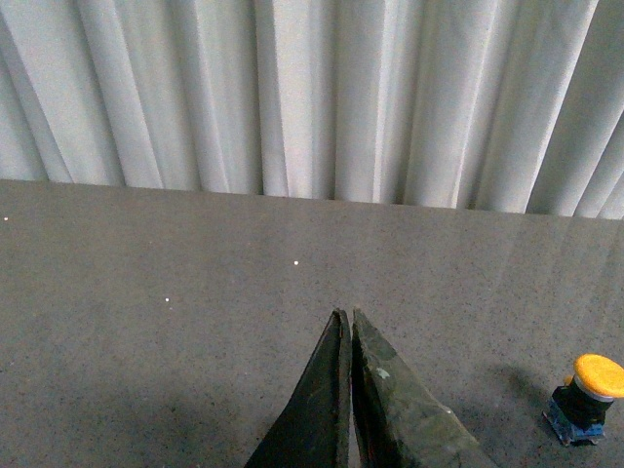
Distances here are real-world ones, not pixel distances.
line length the spot at pixel x=103, y=49 to the spot at pixel x=479, y=63	22.7 inches
depth reading for the spot at pixel x=103, y=49	24.0 inches
distant one of the spot at pixel x=479, y=63, the spot at pixel x=252, y=144	The spot at pixel x=252, y=144
the spot at pixel x=203, y=202 camera depth	28.7 inches
farther target (the spot at pixel x=570, y=278, the spot at pixel x=264, y=205)	The spot at pixel x=264, y=205
the spot at pixel x=601, y=241 camera distance	23.9 inches
Distance (the spot at pixel x=570, y=278, the spot at pixel x=264, y=205)	19.4 inches
